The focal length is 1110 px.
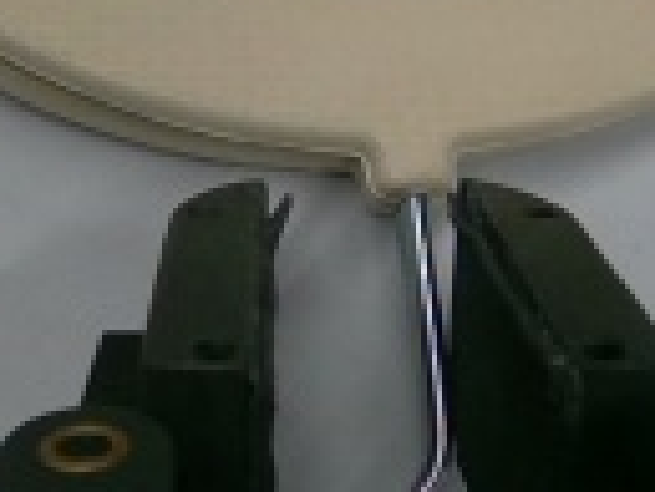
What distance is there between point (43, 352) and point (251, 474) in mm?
40

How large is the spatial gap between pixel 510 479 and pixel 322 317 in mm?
31

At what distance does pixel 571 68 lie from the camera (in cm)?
12.4

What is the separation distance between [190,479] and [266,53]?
0.06m

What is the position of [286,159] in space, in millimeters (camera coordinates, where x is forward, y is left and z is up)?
(119, 5, 9)

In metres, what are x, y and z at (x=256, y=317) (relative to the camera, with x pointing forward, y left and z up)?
(0.080, 0.005, -0.005)

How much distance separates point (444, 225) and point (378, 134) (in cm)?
1.2

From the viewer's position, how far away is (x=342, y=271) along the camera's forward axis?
111 millimetres

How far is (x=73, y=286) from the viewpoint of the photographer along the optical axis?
111 millimetres

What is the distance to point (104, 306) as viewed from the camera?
111 millimetres

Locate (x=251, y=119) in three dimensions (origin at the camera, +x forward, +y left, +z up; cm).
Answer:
(11.6, 0.8, 1.3)

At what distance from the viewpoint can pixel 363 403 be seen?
0.11m

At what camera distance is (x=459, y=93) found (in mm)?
119

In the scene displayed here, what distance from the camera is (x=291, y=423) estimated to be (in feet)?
0.36

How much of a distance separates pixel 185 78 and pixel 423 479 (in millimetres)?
48

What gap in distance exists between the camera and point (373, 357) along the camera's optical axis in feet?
0.36

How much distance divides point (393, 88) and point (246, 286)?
4.4 centimetres

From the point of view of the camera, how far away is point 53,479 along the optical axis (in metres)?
0.07
